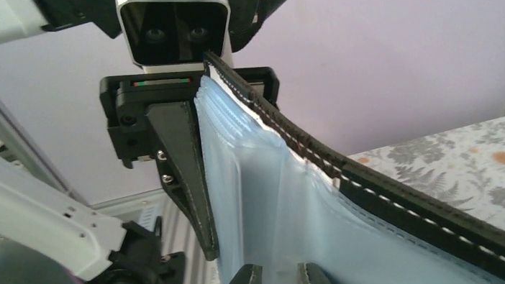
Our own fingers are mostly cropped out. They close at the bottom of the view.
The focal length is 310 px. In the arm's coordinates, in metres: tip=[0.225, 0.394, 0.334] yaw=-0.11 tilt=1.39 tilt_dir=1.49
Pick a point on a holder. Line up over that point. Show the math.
Holder: at (374, 239)
Spot straight below the gripper: (283, 280)
Offset right in the picture ≈ 0.025 m
Offset up in the picture ≈ -0.010 m (measured parallel to the ground, though from here the point appears above the landing spot)
Picture right, in the arm's axes = (cos(yaw), sin(yaw)) = (cos(-0.11), sin(-0.11)) = (0.994, -0.110)
Picture up, in the arm's axes = (-sin(yaw), cos(yaw)) = (0.110, 0.994)
Move = offset right * picture right + offset up * picture up = 0.025 * (0.994, -0.110) + (-0.010) * (0.110, 0.994) = (0.024, -0.013) m
New position = tip + move = (0.225, 0.394) + (0.024, -0.013) = (0.249, 0.381) m
Length of the move = sqrt(0.024^2 + (-0.013)^2) = 0.027 m
Already lined up (within 0.02 m)? 0.027 >= 0.02, so no
